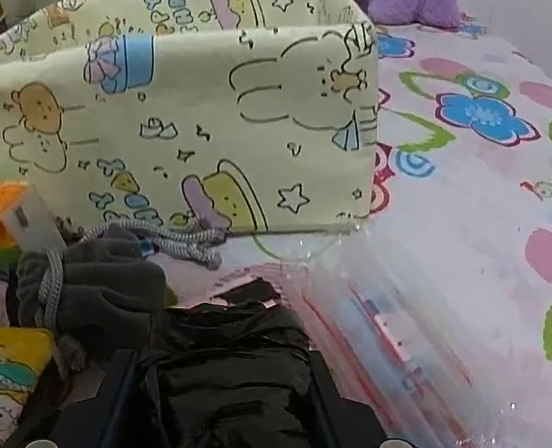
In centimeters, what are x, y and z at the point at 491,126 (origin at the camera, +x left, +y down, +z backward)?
(-15.6, -7.1, -30.1)

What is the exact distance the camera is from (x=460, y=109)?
1.051 ft

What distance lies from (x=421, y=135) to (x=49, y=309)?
0.795 ft

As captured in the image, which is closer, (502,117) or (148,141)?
(148,141)

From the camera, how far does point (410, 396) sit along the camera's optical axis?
13.4cm

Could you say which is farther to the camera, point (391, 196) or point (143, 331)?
point (391, 196)

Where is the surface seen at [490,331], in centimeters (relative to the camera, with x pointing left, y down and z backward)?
(-8.7, 4.2, -16.8)

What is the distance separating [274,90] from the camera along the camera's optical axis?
16.8 centimetres

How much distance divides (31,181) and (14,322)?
7.1cm

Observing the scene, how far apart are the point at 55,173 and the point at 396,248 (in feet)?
0.52

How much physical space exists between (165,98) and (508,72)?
0.36 meters

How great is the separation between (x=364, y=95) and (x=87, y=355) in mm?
145

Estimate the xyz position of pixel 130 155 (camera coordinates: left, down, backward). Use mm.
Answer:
(60, -29, -184)

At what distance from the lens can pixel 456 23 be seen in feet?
1.66

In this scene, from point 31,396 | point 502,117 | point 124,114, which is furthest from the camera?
point 502,117

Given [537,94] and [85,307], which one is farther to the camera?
[537,94]

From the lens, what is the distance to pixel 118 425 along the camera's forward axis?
8.1cm

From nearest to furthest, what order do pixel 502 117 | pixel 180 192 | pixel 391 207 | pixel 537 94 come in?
pixel 180 192, pixel 391 207, pixel 502 117, pixel 537 94

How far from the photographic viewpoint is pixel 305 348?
0.348 ft

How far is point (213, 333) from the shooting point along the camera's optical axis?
0.11 meters

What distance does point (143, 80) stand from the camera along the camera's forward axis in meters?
0.16

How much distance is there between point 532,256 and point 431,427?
11.7 cm

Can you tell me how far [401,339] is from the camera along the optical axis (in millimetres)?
150
